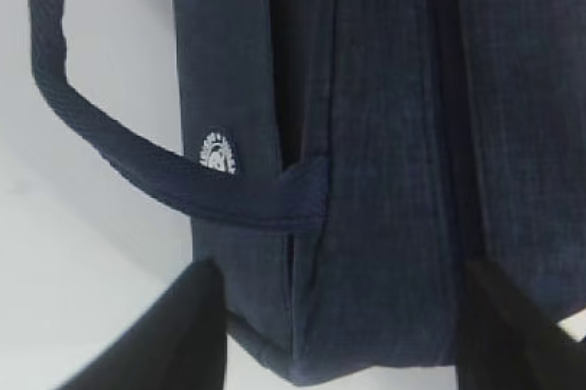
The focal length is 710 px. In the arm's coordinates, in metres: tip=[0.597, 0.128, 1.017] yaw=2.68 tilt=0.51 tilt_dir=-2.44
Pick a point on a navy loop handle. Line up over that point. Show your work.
Navy loop handle: pixel (287, 204)
Going straight down, the gripper lands at: (279, 276)
Gap right in the image ≈ 0.001 m
Gap up in the image ≈ 0.020 m
Image right, in the arm's axes = (cos(yaw), sin(yaw)) = (cos(2.68), sin(2.68)) = (-0.895, 0.445)
Image up, in the arm's axes = (-sin(yaw), cos(yaw)) = (-0.445, -0.895)
Move = gap right × image right + gap up × image up = 0.001 × (-0.895, 0.445) + 0.020 × (-0.445, -0.895) = (-0.010, -0.017) m
New position = tip + move = (0.597, 0.128) + (-0.010, -0.017) = (0.587, 0.111) m
Distance to move = √((-0.010)² + (-0.017)²) = 0.01972 m
Lined up to begin with (within 0.02 m)? 0.01972 < 0.02, so yes
